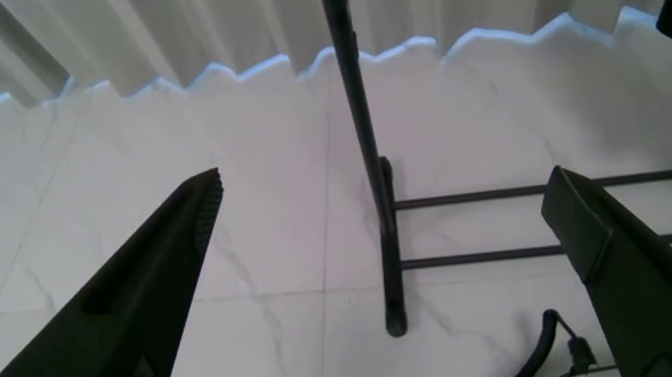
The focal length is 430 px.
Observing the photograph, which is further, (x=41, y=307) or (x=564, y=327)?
(x=41, y=307)

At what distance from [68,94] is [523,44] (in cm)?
136.0

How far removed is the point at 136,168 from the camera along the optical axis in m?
1.15

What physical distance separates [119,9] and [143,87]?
0.26 meters

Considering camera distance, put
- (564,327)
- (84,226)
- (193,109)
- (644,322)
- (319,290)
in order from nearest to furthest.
(644,322) → (564,327) → (319,290) → (84,226) → (193,109)

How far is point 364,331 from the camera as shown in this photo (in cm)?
81.3

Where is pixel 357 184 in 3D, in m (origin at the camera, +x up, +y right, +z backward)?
(0.008, 0.051, -0.996)

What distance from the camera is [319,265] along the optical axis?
2.970 feet

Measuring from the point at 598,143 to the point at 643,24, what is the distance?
0.42m

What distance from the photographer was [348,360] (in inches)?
31.11

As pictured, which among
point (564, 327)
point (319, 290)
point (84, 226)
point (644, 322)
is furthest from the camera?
point (84, 226)

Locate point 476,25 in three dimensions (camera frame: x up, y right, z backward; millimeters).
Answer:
(438, 380, -1149)

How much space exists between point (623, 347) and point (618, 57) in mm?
1127

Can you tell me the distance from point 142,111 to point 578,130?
1.16 m

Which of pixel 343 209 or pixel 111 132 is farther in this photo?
pixel 111 132

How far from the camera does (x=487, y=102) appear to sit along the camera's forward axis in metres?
1.05

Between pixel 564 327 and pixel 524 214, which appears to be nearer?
pixel 564 327

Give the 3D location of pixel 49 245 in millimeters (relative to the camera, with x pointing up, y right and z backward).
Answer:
(-140, -700, -1061)

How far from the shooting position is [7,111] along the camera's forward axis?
1373 millimetres

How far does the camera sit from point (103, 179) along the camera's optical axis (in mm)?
1148

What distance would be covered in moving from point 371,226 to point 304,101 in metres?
0.43

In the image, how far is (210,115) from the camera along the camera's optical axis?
120.6 cm

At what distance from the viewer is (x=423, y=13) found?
1124mm
